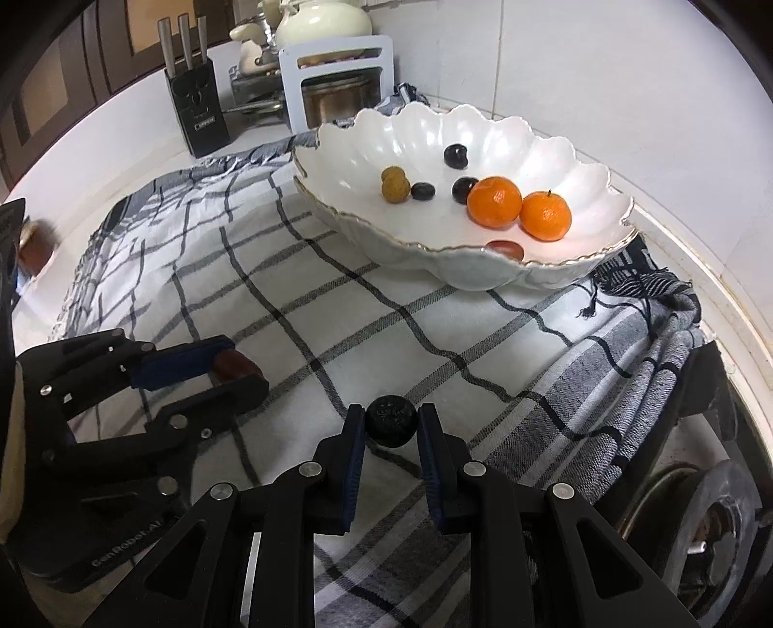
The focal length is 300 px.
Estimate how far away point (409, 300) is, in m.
0.195
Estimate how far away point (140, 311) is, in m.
0.201
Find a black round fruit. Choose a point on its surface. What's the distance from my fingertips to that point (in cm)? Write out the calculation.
Where the fingertips would meet: pixel (393, 414), depth ~ 12.9 cm
Black round fruit: pixel (390, 417), depth ~ 11.6 cm
Forward = object depth - fingertip depth = 11.6 - 12.9 = -1.3 cm
Right of the fingertips ~ -0.1 cm
Down from the fingertips ~ -0.2 cm
Distance = sqrt(forward**2 + right**2 + down**2) = sqrt((-1.3)**2 + (-0.1)**2 + (-0.2)**2) = 1.3 cm
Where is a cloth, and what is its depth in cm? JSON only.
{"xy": [554, 387], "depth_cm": 14.1}
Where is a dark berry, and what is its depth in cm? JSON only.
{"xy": [465, 184], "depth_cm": 23.4}
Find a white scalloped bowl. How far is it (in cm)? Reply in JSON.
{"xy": [433, 236], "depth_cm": 22.4}
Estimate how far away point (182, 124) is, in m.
0.356
